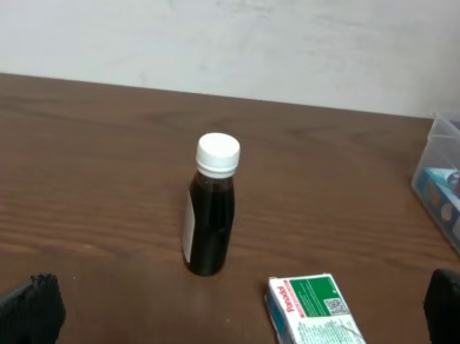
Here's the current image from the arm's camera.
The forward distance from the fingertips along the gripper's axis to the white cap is 0.162 m.
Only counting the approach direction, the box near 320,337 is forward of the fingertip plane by 0.096 m.
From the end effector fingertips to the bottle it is 0.183 m.
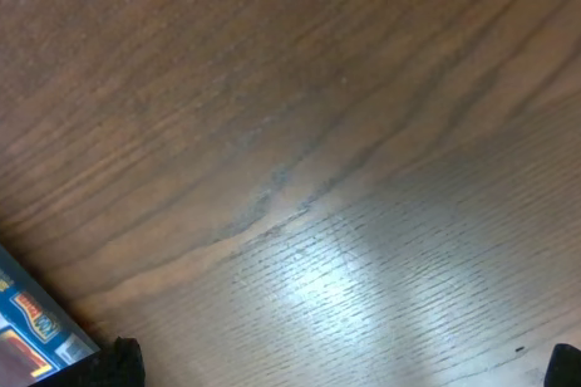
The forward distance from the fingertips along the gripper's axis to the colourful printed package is 0.120 m.
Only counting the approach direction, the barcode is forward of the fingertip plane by 0.129 m.
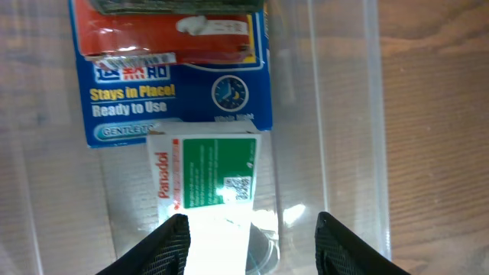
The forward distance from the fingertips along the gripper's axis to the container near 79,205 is 0.051 m.
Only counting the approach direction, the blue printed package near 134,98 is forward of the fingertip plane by 0.053 m.
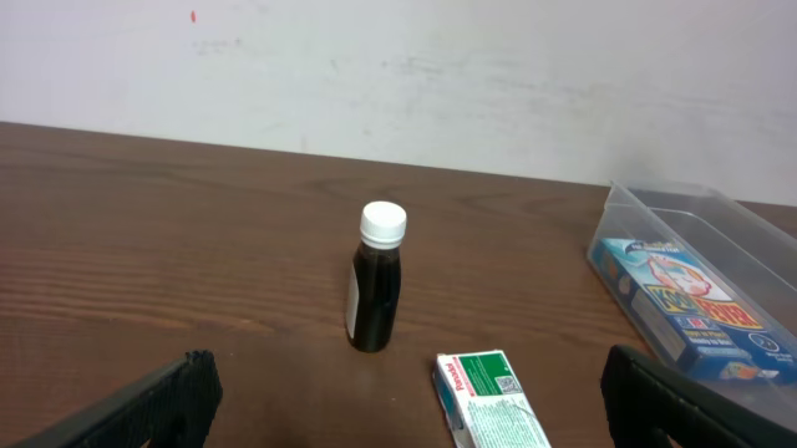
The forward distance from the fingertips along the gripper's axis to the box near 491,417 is 0.096 m.
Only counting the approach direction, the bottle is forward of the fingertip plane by 0.161 m.
